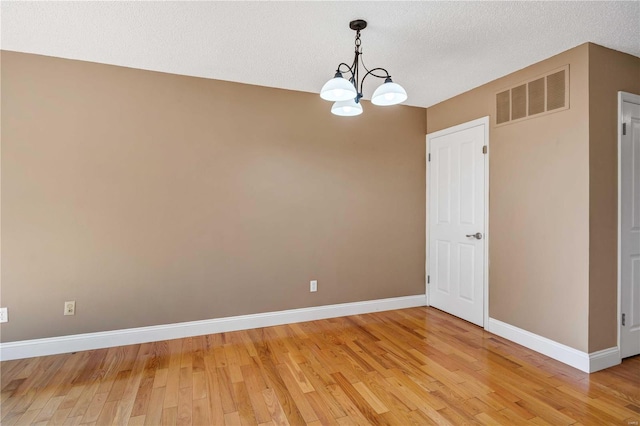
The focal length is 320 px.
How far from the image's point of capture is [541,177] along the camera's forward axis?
2844mm

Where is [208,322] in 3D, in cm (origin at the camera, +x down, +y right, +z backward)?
(111, -113, -324)

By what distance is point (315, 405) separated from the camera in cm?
210

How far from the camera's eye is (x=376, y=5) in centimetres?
204

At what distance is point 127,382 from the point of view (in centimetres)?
236

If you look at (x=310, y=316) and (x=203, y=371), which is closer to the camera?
(x=203, y=371)

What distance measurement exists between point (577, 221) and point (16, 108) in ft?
15.4

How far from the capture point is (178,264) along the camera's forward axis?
315cm

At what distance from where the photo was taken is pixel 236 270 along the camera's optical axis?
11.0ft

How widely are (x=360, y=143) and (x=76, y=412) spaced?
345 cm

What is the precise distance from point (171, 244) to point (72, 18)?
1.91 meters

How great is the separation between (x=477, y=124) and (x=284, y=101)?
211cm

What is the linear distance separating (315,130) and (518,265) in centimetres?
249

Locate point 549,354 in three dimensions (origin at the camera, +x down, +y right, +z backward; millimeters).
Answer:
(1209, 1961, -2730)

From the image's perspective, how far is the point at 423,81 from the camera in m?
3.32

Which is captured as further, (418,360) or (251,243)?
(251,243)

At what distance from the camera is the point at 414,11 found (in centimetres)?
211

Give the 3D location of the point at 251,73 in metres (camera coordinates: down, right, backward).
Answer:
(-1.36, -0.67, -3.10)

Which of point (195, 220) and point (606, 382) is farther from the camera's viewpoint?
point (195, 220)

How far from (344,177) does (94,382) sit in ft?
9.64

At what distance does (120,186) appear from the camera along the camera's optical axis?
297 cm
